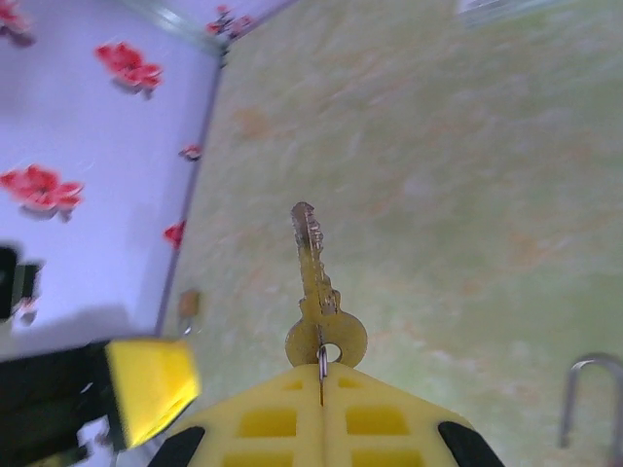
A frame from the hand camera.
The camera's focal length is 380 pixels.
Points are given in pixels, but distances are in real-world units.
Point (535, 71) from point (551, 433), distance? Around 25.4 centimeters.
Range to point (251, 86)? The camera is 63.2 centimeters from point (251, 86).
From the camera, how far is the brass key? Estimated at 10.4 centimeters.
